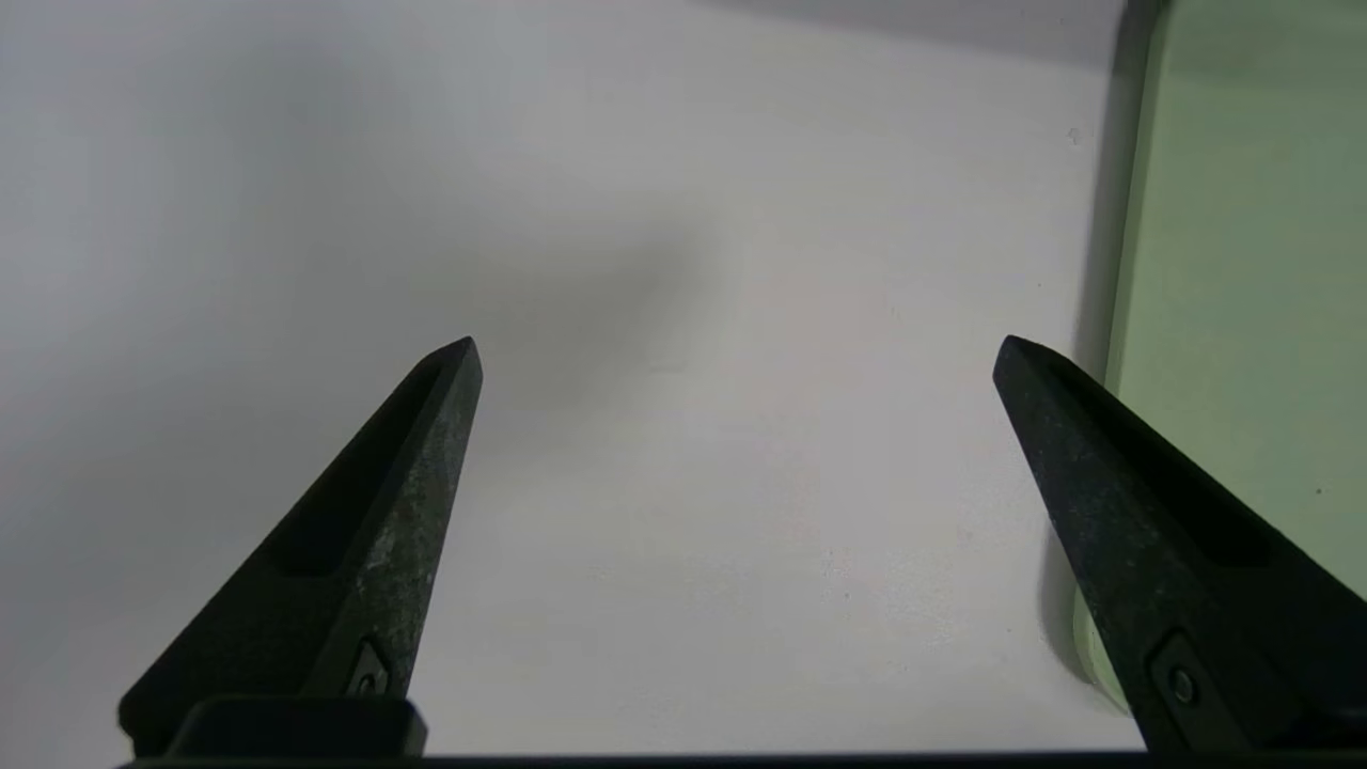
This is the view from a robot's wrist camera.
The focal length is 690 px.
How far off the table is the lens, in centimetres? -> The camera is at 23.8 centimeters.
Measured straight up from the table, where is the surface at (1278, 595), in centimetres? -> It's 16.9 centimeters up.
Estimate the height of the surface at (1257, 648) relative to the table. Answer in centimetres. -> It's 17.4 centimeters up.
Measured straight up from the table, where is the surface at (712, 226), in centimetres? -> Its height is 0.0 centimeters.
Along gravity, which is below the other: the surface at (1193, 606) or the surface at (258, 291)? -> It's the surface at (258, 291).
